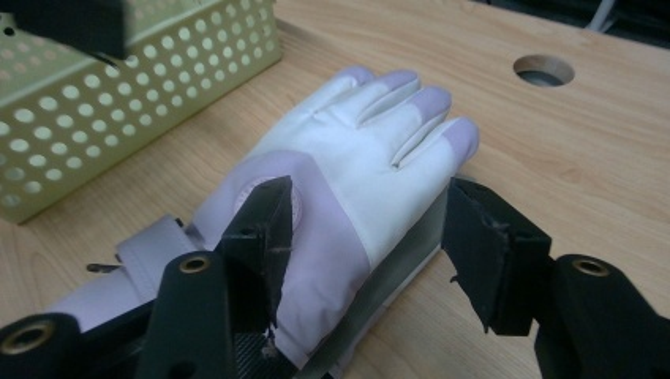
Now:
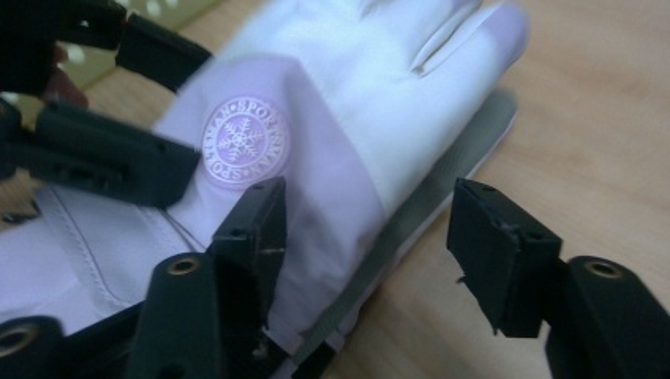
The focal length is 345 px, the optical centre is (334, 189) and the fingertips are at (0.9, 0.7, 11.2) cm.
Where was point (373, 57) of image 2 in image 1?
[364, 155]
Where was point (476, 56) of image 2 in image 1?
[438, 156]
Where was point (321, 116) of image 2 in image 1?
[326, 194]
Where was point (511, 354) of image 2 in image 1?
out of view
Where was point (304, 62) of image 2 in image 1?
[315, 157]
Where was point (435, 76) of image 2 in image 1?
[408, 169]
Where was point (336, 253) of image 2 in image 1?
[333, 293]
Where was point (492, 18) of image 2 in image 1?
[452, 128]
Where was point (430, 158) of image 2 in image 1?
[404, 228]
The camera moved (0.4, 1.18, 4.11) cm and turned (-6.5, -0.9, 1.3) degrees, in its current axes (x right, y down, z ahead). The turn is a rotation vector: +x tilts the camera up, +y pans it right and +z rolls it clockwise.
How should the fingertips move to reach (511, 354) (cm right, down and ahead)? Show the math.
Same point in image 1: out of view, so can't triangulate
Depth by eye ~ 13.0 cm
Right of the camera = (x - centre x) * depth / focal length = (511 - 334) * 13.0 / 345 = 6.7 cm
Down from the camera = (y - centre y) * depth / focal length = (354 - 189) * 13.0 / 345 = 6.2 cm
Offset = (right, down, depth) - fingertips = (6.7, 6.2, 13.0) - (0.9, 0.7, 11.2) = (5.8, 5.5, 1.8) cm
Between the fingers? no
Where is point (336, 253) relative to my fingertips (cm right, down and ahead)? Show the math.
Same point in image 1: (333, 293)
Lens distortion: small
Without the rotation = (333, 293) rotated by (6.5, 0.9, -1.3) degrees = (340, 251)
Parallax in x = 340 - 336 = 4 px, too small to triangulate
Depth by eye ~ 9.0 cm
Right of the camera = (x - centre x) * depth / focal length = (336 - 334) * 9.0 / 345 = 0.1 cm
Down from the camera = (y - centre y) * depth / focal length = (253 - 189) * 9.0 / 345 = 1.7 cm
Offset = (right, down, depth) - fingertips = (0.1, 1.7, 9.0) - (0.9, 0.7, 11.2) = (-0.8, 1.0, -2.2) cm
Between the fingers? yes
